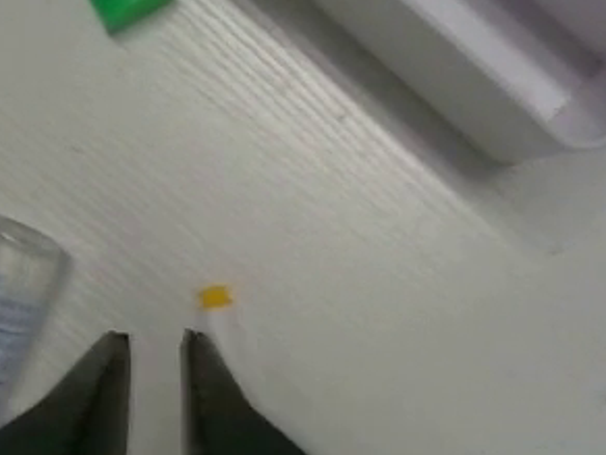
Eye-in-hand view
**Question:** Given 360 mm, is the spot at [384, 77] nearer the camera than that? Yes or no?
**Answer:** Yes.

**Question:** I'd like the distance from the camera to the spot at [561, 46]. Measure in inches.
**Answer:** Around 10.9 in.

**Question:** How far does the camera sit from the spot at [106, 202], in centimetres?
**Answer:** Around 27.5 cm.

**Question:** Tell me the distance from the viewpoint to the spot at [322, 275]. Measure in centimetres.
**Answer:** Around 27.7 cm.

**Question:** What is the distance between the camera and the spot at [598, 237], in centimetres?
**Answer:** Around 27.9 cm.

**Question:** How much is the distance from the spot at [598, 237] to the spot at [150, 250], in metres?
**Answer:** Around 0.148 m.

